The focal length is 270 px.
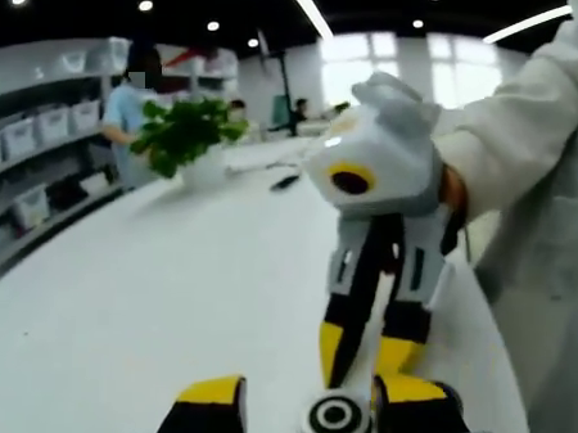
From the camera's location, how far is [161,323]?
0.830ft

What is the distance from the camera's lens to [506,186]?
18.4 centimetres

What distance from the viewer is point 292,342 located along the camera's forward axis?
0.209 metres

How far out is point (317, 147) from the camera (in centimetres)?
15.9

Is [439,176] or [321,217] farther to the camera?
[321,217]

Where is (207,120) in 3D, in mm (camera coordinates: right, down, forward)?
(-224, -268, 698)

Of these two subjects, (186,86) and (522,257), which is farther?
(186,86)

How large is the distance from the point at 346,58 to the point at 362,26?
0.763 m

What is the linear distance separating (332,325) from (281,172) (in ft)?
2.251

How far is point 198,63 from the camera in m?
3.110

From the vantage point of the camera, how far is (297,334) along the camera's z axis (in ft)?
0.711

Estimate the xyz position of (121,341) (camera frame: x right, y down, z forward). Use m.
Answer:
(-0.182, 0.125, 0.230)

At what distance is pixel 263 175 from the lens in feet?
2.738

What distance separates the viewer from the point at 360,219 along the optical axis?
0.197 meters

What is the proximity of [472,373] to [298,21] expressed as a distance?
5392 millimetres

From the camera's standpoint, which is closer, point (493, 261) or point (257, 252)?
point (493, 261)

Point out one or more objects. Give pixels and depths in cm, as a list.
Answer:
- wheel (339, 420): 12.0 cm

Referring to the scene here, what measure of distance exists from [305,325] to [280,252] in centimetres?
14.5
